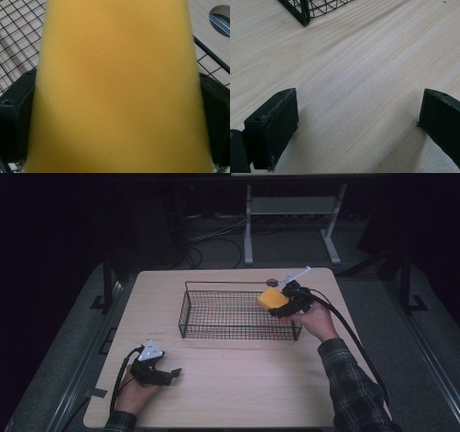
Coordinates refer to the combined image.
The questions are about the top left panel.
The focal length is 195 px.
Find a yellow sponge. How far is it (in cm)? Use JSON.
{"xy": [116, 75], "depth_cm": 7.6}
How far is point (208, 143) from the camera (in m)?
0.071
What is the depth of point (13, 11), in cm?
24.1
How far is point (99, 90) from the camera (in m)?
0.074
